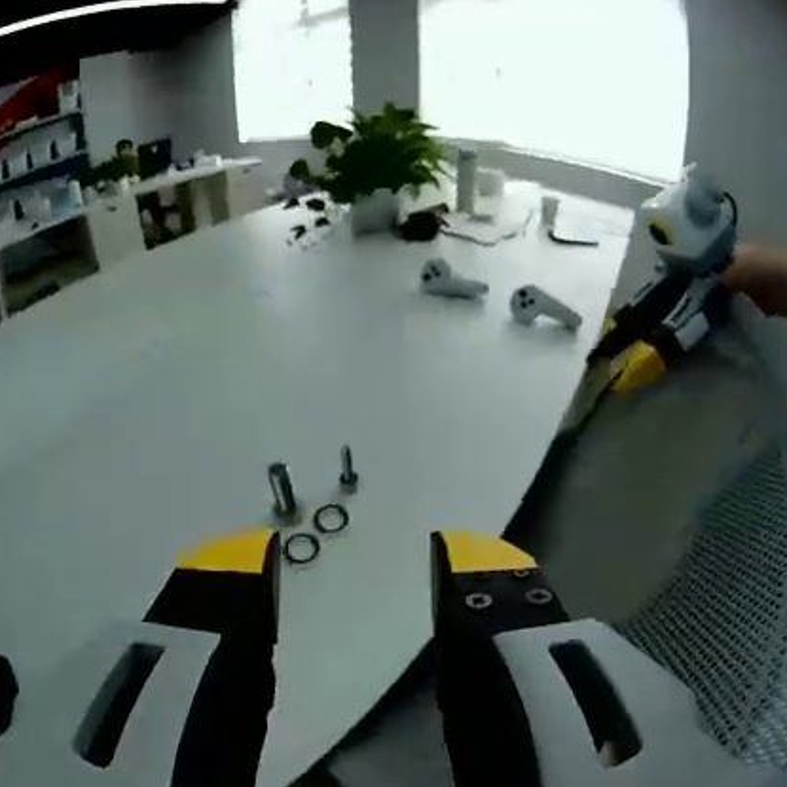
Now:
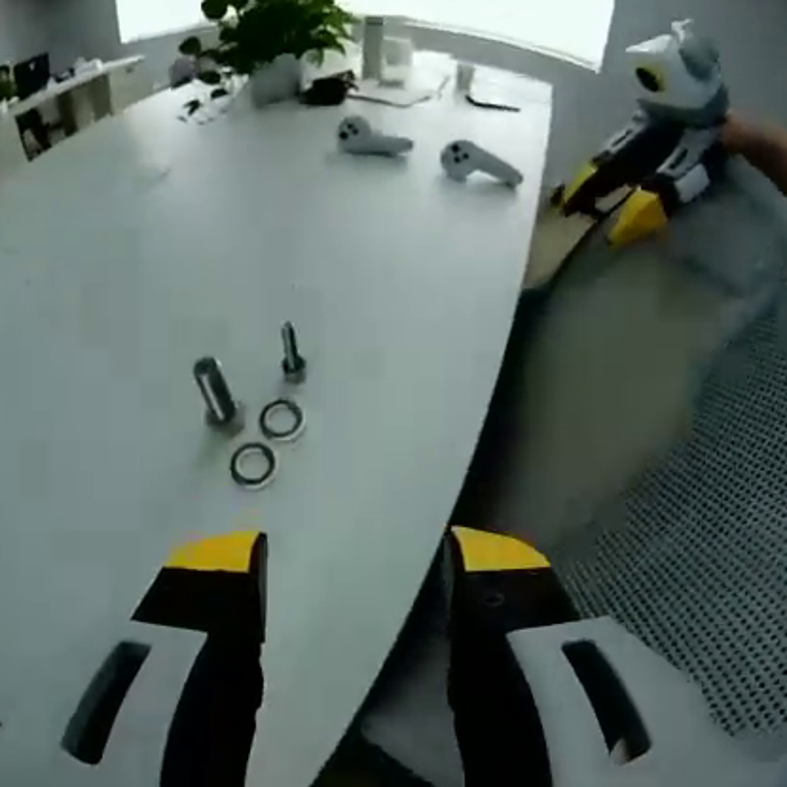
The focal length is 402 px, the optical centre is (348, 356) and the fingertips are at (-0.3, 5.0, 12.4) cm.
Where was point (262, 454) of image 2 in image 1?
[310, 542]
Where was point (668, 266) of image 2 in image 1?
[679, 410]
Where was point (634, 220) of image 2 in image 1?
[639, 373]
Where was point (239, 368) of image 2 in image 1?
[302, 474]
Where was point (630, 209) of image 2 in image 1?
[637, 363]
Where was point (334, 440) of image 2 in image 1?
[370, 541]
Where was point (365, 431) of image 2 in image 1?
[397, 538]
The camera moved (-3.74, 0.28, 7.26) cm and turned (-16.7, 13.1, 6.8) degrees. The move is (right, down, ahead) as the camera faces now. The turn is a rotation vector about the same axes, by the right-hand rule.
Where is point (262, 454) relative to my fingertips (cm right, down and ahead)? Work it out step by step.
Same point in image 1: (310, 542)
Lens distortion: too large to triangulate
Depth ≈ 28.1 cm
Right of the camera ≈ -6.2 cm
Down from the camera ≈ 7.1 cm
Offset = (right, down, depth) − fingertips = (-6.2, 7.1, 28.1) − (-0.3, 5.0, 12.4) = (-5.9, 2.1, 15.7) cm
If I closed now, would that point be between the fingertips? no
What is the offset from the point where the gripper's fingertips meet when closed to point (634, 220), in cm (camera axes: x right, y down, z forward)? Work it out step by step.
Same point in image 1: (639, 373)
Lens distortion: too large to triangulate
Depth ≈ 21.4 cm
Right of the camera ≈ 19.7 cm
Down from the camera ≈ -9.4 cm
Offset = (right, down, depth) − fingertips = (19.7, -9.4, 21.4) − (-0.3, 5.0, 12.4) = (20.0, -14.4, 9.0) cm
If I closed now, would that point be between the fingertips? no
